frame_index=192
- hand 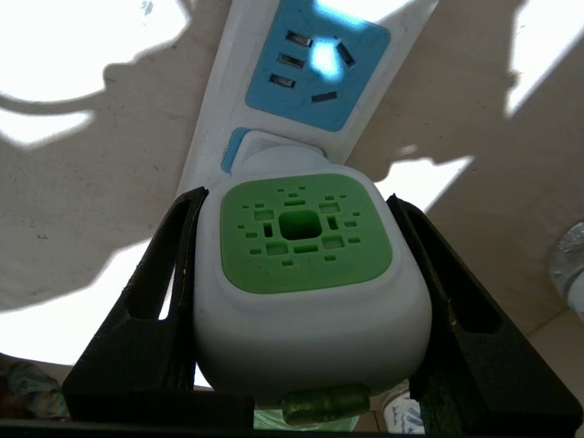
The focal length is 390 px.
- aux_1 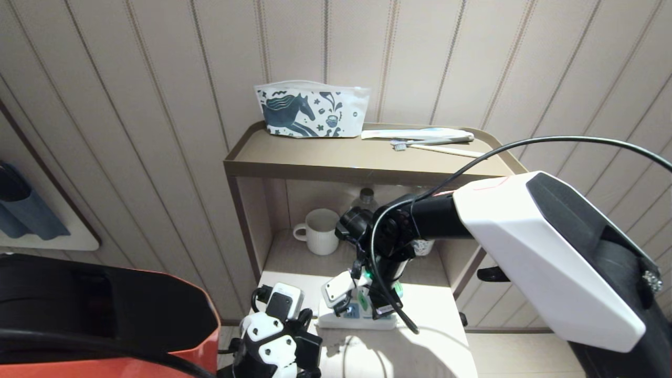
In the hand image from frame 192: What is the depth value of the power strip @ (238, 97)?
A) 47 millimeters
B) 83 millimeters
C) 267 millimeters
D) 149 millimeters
D
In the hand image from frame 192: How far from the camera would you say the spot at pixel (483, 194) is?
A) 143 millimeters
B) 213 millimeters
B
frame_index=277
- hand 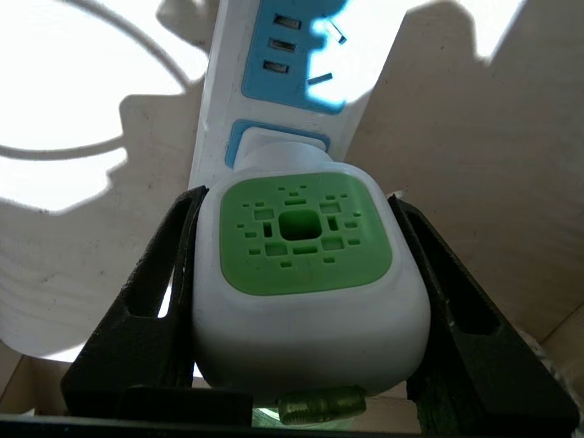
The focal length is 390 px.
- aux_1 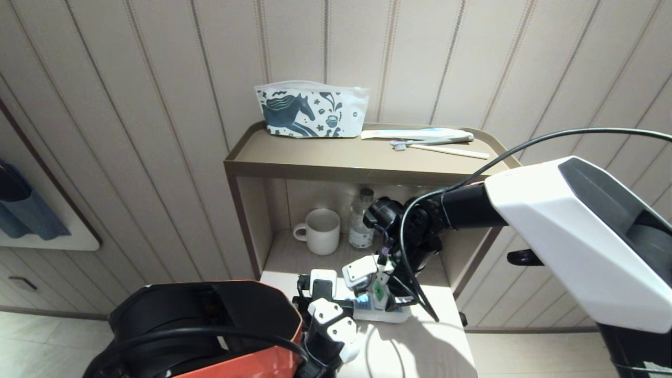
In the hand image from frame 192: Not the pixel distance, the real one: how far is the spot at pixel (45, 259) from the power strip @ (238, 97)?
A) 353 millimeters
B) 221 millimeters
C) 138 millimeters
C
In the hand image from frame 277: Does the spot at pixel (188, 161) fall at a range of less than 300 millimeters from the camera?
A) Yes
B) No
A
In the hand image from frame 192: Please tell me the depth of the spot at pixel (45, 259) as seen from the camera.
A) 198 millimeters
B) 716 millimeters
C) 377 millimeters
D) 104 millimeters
A
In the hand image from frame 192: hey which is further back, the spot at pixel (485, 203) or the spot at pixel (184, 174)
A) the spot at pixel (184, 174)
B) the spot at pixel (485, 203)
B
